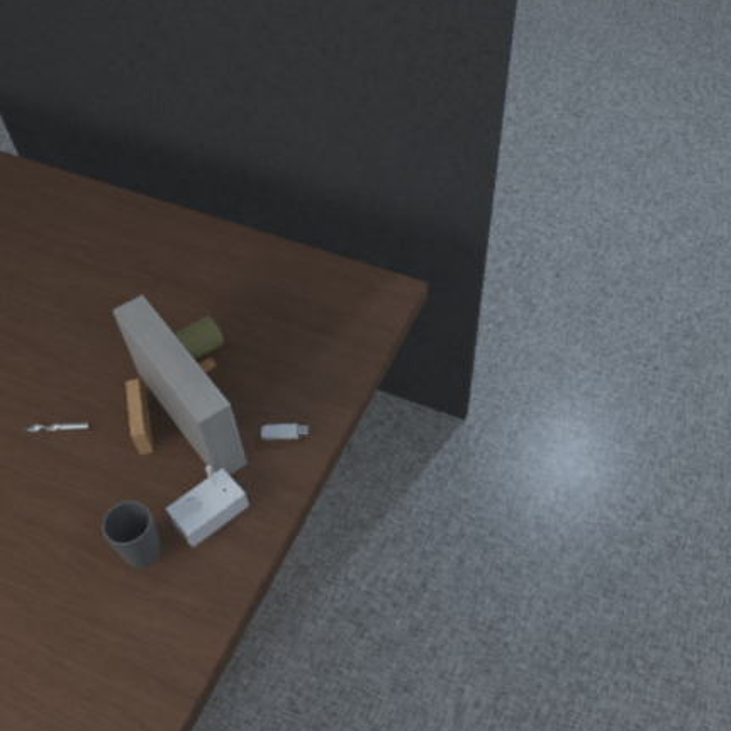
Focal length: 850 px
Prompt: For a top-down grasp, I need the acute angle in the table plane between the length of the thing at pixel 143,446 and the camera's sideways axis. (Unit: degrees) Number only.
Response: 76

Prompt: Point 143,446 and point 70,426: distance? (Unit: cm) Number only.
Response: 9.9

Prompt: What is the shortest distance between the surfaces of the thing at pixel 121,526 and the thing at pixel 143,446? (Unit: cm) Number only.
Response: 9.9

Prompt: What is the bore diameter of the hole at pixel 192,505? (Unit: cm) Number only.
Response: 2.1

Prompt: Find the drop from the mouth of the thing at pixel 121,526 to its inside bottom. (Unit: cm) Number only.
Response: 6.2

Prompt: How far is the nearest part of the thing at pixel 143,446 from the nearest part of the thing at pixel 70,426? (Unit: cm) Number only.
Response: 5.3

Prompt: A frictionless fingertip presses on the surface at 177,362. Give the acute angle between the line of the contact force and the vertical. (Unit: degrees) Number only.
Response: 0

